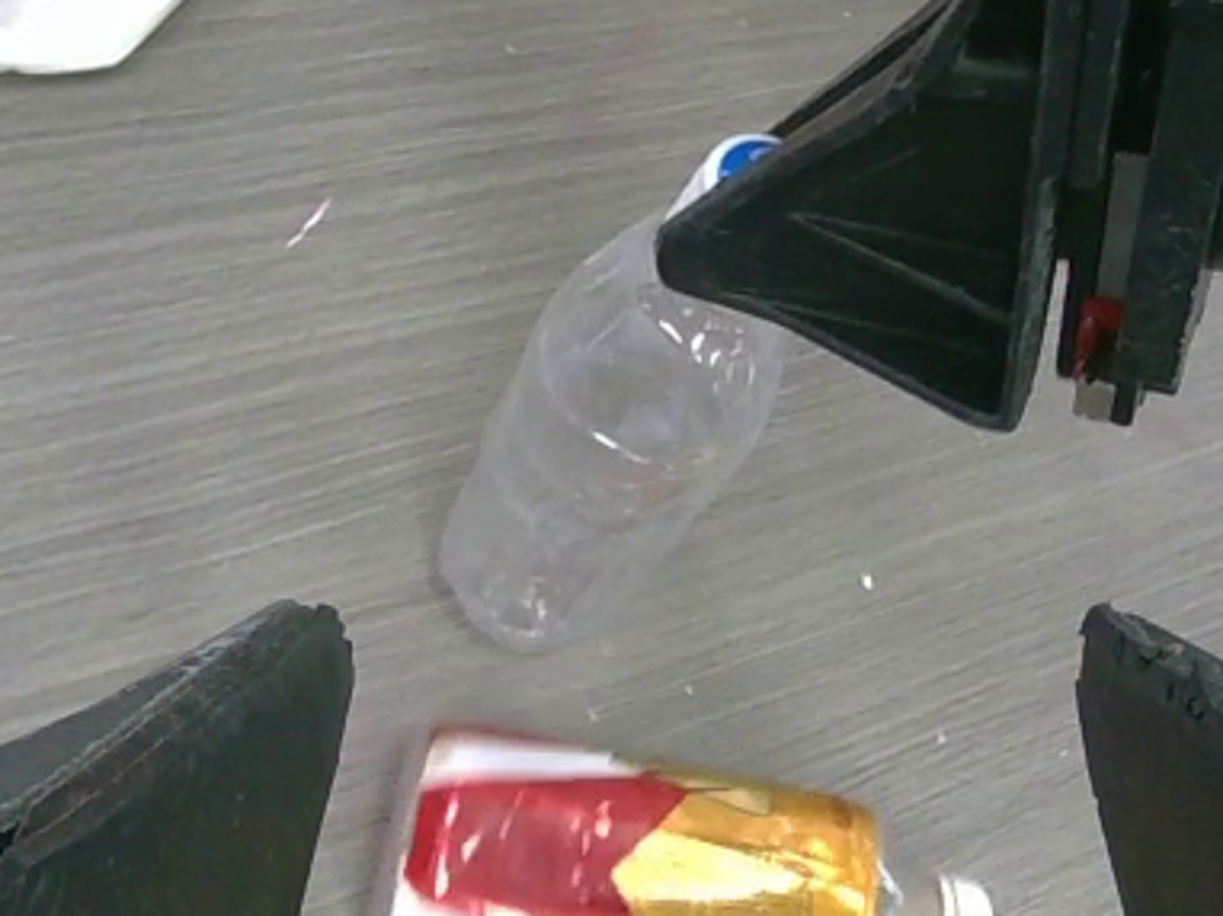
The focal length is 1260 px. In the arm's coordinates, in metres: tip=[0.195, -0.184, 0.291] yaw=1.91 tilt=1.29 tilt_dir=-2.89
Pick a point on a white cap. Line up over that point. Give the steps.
White cap: pixel (968, 907)
Going straight down, the gripper lands at: (483, 855)
Offset right in the image: about 0.173 m
Offset up in the image: about -0.007 m
Image right, in the arm's axes = (cos(yaw), sin(yaw)) = (cos(1.91), sin(1.91)) = (-0.333, 0.943)
Image up, in the arm's axes = (-sin(yaw), cos(yaw)) = (-0.943, -0.333)
Move = offset right * image right + offset up * image up = 0.173 * (-0.333, 0.943) + (-0.007) * (-0.943, -0.333) = (-0.051, 0.165) m
New position = tip + move = (0.195, -0.184) + (-0.051, 0.165) = (0.144, -0.019) m
Distance to move = sqrt((-0.051)^2 + 0.165^2) = 0.173 m
Lined up to begin with (within 0.02 m)? 0.173 >= 0.02, so no
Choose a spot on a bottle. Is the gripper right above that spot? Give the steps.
Bottle: pixel (641, 395)
Going straight down, the gripper lands at: (483, 855)
Offset right in the image: about 0.016 m
Offset up in the image: about 0.090 m
Image right, in the arm's axes = (cos(yaw), sin(yaw)) = (cos(1.91), sin(1.91)) = (-0.333, 0.943)
Image up, in the arm's axes = (-sin(yaw), cos(yaw)) = (-0.943, -0.333)
Move = offset right * image right + offset up * image up = 0.016 * (-0.333, 0.943) + 0.090 * (-0.943, -0.333) = (-0.090, -0.015) m
New position = tip + move = (0.195, -0.184) + (-0.090, -0.015) = (0.105, -0.199) m
Distance to move = sqrt((-0.090)^2 + (-0.015)^2) = 0.091 m
Lined up (within 0.02 m)? 0.091 >= 0.02, so no
